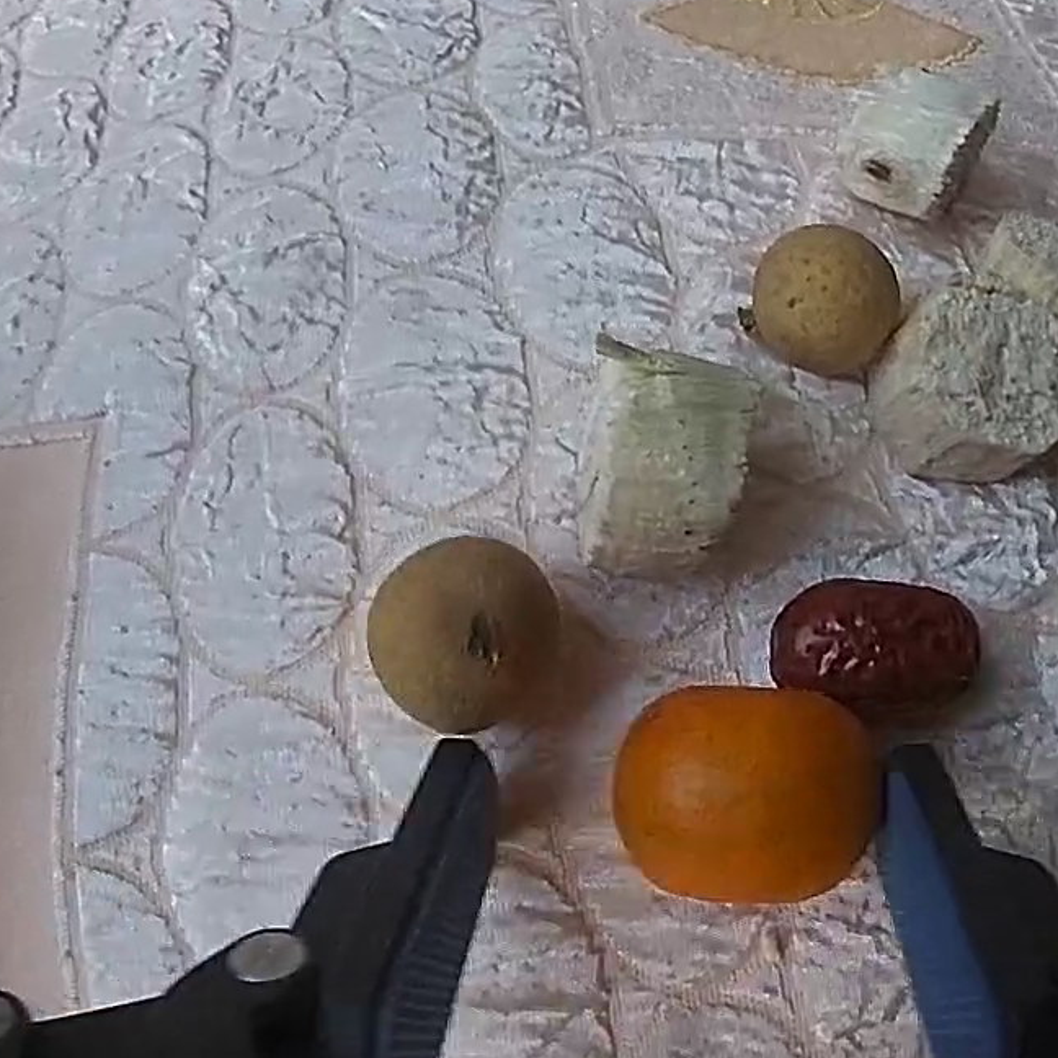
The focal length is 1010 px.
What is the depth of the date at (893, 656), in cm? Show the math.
Actual span ≈ 2.9 cm
Opposite edges: (769, 636), (980, 671)
Apparent span = √((980 - 769)² + (671 - 636)²) = 214 px
Depth = focal length × actual span / apparent span = 1010 × 2.9 / 214 = 13.7 cm
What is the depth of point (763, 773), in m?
0.108
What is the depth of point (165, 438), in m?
0.146
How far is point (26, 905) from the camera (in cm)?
11.5
